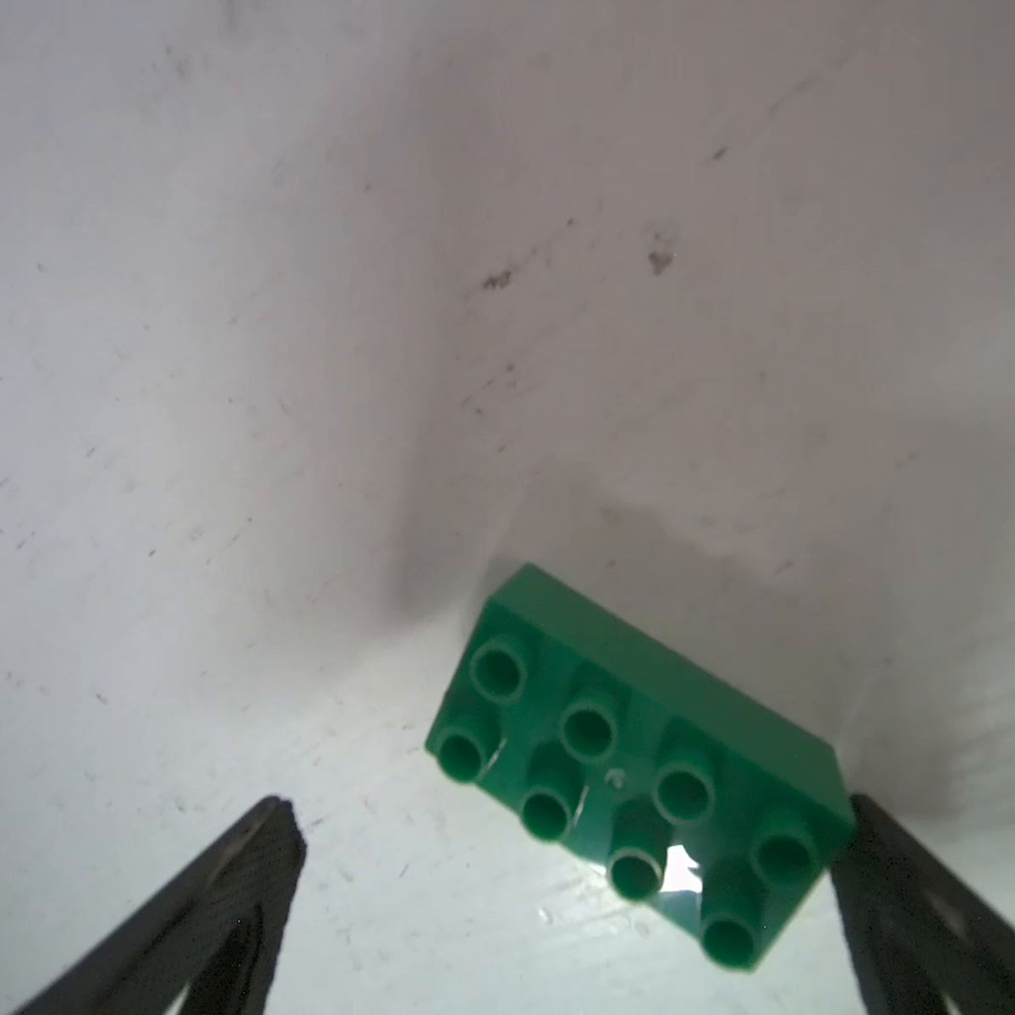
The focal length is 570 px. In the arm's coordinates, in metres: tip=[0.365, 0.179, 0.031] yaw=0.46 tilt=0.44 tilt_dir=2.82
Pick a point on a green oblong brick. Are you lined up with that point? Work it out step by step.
Green oblong brick: at (635, 783)
Going straight down, the gripper lands at: (568, 826)
Gap right in the image ~ 0.011 m
Gap up in the image ~ 0.008 m
Image right, in the arm's axes = (cos(yaw), sin(yaw)) = (cos(0.46), sin(0.46)) = (0.896, 0.444)
Image up, in the arm's axes = (-sin(yaw), cos(yaw)) = (-0.444, 0.896)
Move = gap right * image right + gap up * image up = 0.011 * (0.896, 0.444) + 0.008 * (-0.444, 0.896) = (0.006, 0.012) m
New position = tip + move = (0.365, 0.179) + (0.006, 0.012) = (0.371, 0.191) m
Distance to move = sqrt(0.006**2 + 0.012**2) = 0.013 m
Lined up (within 0.02 m)? 0.013 < 0.02, so yes
